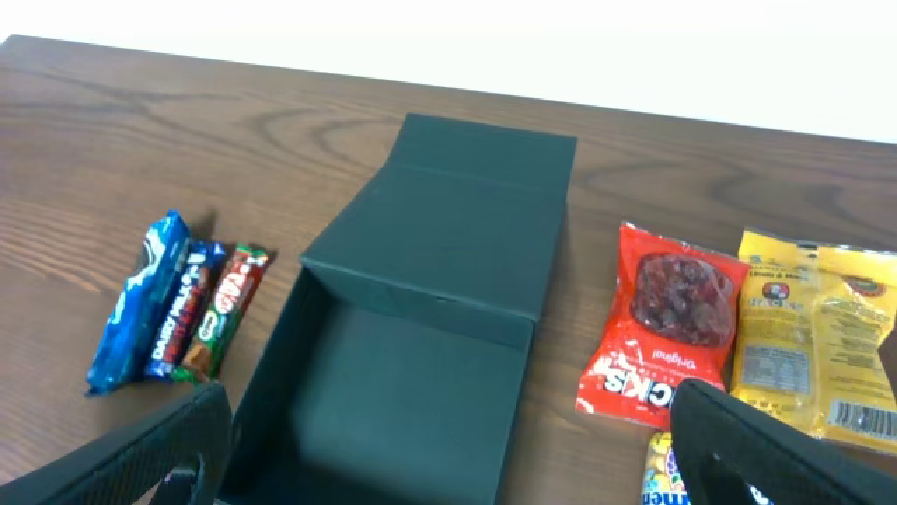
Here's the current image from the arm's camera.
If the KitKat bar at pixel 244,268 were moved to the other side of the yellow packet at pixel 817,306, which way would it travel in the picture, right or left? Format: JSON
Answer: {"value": "right"}
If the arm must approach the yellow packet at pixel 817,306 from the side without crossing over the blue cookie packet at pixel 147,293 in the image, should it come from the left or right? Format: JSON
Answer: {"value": "right"}
